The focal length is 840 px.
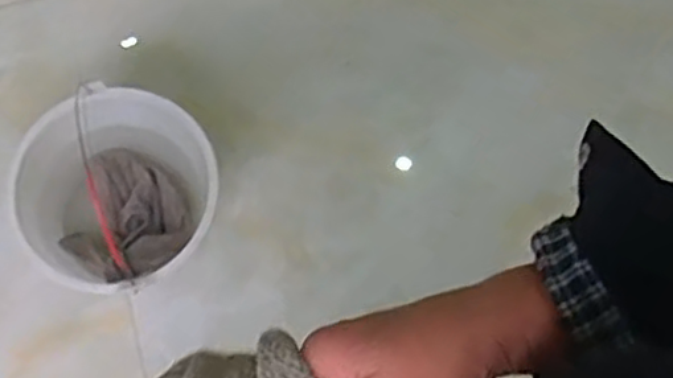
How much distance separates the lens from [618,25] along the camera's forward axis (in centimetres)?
169.2

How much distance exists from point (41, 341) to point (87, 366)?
8.6 centimetres

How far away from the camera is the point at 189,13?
1429 mm

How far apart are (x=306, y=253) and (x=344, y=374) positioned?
1012mm

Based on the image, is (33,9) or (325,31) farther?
(325,31)

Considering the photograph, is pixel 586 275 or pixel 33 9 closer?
pixel 586 275

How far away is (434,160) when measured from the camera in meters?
1.53

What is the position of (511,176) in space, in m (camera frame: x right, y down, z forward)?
(0.310, -0.026, 1.555)

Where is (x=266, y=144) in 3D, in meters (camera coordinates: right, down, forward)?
(-0.122, -0.077, 1.440)

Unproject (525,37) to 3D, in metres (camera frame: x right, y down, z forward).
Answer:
(0.360, -0.293, 1.633)

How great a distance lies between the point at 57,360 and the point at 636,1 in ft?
4.18

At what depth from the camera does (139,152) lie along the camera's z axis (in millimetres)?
1279

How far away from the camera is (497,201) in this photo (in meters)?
1.54

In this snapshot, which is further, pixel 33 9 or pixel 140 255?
pixel 33 9

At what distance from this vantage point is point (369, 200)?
1.47 meters

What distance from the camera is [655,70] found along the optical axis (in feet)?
5.50

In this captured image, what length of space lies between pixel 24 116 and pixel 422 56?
730 mm

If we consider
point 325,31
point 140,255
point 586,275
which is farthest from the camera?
point 325,31

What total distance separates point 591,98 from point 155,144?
2.836ft

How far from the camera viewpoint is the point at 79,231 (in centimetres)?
124.4

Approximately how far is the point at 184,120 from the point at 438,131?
21.26 inches

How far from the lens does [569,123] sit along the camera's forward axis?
1598mm

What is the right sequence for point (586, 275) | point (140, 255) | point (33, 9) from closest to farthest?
point (586, 275), point (140, 255), point (33, 9)
